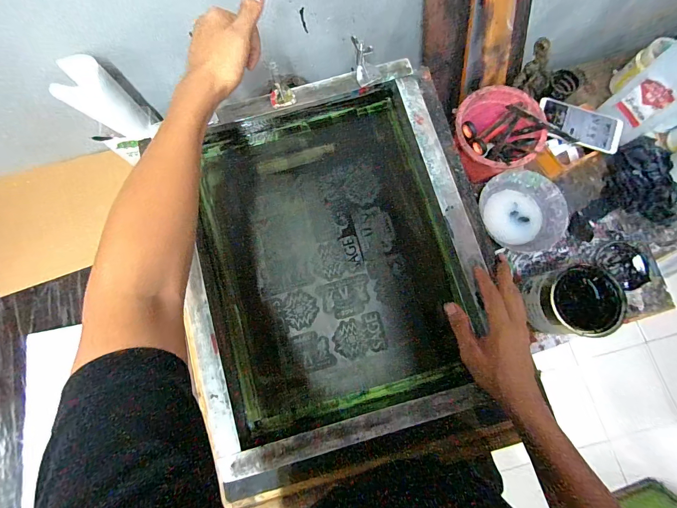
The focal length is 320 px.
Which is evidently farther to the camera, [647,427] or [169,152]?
[647,427]

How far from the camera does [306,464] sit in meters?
0.453

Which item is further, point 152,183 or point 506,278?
point 506,278

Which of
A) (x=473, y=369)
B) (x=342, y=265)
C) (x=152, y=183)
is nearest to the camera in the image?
(x=152, y=183)

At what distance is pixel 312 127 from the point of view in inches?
21.01

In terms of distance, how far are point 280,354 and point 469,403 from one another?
264mm

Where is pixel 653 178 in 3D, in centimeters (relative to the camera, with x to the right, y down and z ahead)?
(59.5, -14.3, 61.0)

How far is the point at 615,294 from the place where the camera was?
1.575ft

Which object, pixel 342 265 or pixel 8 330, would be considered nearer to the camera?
pixel 342 265

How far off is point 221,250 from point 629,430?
159.3 centimetres

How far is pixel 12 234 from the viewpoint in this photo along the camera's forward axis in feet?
2.244

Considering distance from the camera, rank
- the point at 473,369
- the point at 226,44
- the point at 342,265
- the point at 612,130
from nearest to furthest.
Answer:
the point at 226,44
the point at 473,369
the point at 342,265
the point at 612,130

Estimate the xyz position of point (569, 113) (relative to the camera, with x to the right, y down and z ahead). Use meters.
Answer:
(0.448, -0.273, 0.626)

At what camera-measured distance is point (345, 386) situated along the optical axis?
46.2cm

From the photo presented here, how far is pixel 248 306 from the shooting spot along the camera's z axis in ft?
1.594

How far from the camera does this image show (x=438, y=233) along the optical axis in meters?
0.497

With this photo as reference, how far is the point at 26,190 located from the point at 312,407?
0.741 metres

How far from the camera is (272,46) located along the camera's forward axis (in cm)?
57.6

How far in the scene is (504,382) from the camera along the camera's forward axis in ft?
1.202

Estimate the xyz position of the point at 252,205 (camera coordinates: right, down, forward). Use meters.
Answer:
(-0.137, -0.077, 0.514)

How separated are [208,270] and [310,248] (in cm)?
15.9

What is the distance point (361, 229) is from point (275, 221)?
0.444 ft

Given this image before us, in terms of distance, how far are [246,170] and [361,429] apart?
1.362ft
